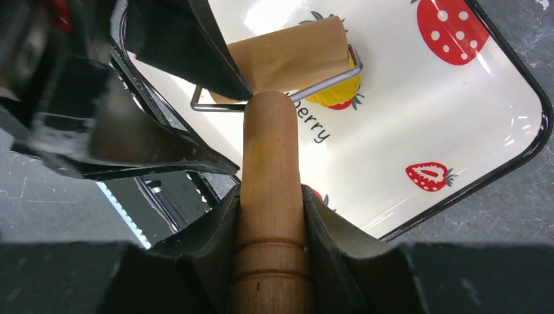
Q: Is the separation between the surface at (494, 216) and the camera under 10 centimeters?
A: No
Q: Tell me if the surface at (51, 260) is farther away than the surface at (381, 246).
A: No
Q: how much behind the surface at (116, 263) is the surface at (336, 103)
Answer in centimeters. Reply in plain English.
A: Compared with the surface at (116, 263), the surface at (336, 103) is farther from the lens by 22.9 centimeters.
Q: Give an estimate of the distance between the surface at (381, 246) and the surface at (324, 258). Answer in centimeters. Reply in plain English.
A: Going straight from the surface at (381, 246) to the surface at (324, 258) covers 1.7 centimeters.
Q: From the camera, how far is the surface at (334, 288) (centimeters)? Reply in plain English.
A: Along the camera's viewing axis, the surface at (334, 288) is 7.2 centimeters out.
